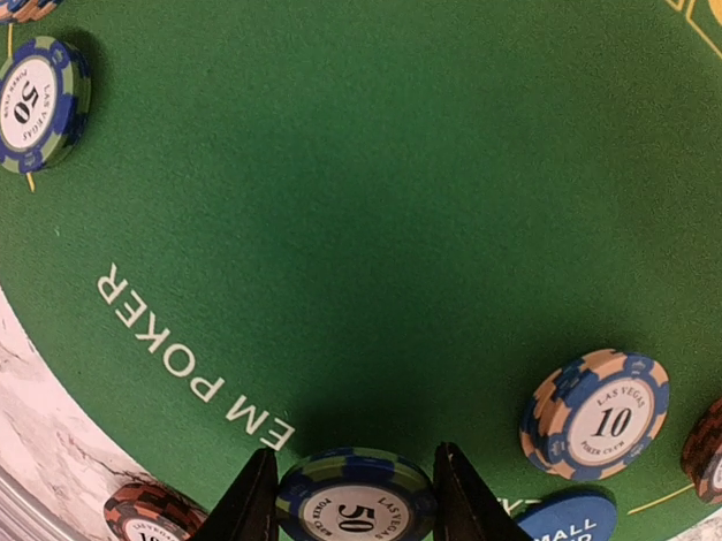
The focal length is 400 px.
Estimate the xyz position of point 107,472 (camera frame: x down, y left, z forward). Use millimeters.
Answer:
(77, 95, 115)

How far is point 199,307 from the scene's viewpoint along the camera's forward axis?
96 millimetres

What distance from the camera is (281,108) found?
0.280ft

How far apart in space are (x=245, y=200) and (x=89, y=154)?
0.164ft

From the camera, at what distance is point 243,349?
9.8 cm

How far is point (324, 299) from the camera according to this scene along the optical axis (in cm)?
9.5

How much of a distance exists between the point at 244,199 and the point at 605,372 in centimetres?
9.7

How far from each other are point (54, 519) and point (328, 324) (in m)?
0.186

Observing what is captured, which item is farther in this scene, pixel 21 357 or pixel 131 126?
pixel 21 357

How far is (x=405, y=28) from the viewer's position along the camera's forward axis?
0.263ft

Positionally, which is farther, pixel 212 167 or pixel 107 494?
pixel 107 494

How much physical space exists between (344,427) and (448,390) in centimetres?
3.0

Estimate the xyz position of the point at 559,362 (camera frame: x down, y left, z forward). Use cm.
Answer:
(2.5, -5.4, 9.7)

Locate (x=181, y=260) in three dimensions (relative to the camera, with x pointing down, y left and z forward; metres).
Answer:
(-0.002, 0.046, 0.094)

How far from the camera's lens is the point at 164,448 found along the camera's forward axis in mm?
107

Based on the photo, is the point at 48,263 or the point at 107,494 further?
the point at 107,494

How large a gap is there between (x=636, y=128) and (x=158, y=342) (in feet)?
0.465

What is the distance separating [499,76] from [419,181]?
32mm

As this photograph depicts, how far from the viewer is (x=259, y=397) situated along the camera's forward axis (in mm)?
101

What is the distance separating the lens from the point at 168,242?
9.3 centimetres

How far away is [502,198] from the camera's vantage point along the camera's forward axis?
88 millimetres
